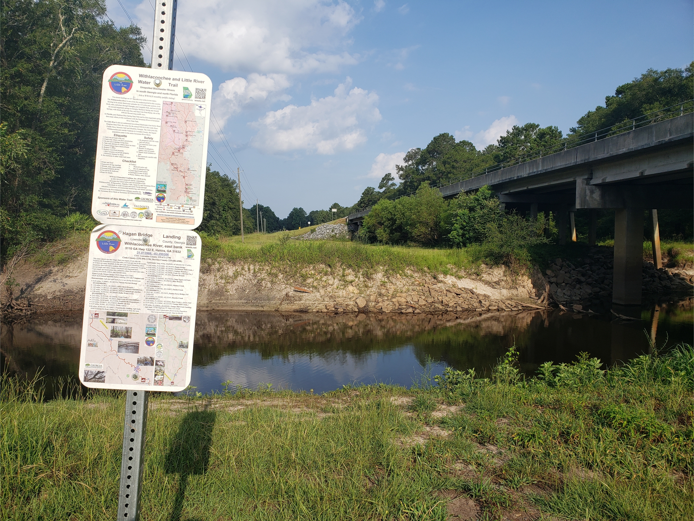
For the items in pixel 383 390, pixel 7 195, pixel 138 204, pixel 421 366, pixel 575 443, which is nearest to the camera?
pixel 138 204

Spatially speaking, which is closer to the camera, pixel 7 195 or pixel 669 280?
pixel 7 195

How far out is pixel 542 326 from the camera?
1897cm

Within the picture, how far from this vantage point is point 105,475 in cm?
346

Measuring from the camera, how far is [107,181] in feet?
7.70

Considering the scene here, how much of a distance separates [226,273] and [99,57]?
839 inches

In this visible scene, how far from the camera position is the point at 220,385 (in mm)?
10664

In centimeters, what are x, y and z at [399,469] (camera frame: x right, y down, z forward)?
(51, 202, 386)

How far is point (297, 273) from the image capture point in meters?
24.1

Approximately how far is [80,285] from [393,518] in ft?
77.5

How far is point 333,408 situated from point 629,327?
17457mm

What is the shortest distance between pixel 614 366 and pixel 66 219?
90.4 feet

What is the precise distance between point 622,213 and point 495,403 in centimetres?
2127

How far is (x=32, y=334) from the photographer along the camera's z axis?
1623cm

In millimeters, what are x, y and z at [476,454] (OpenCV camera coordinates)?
(1390, 2086, 4281)

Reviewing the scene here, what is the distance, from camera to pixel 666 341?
36.9ft

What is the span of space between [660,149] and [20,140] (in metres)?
27.0

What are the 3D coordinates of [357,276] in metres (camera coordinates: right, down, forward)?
(0.61, 0.95, 24.23)

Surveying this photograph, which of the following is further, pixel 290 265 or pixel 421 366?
pixel 290 265

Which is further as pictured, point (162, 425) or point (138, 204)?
point (162, 425)

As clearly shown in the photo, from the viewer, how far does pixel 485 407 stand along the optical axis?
5.91m

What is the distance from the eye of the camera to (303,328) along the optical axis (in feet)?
61.2

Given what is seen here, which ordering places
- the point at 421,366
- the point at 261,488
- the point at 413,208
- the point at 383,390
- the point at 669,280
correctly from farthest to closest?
1. the point at 413,208
2. the point at 669,280
3. the point at 421,366
4. the point at 383,390
5. the point at 261,488
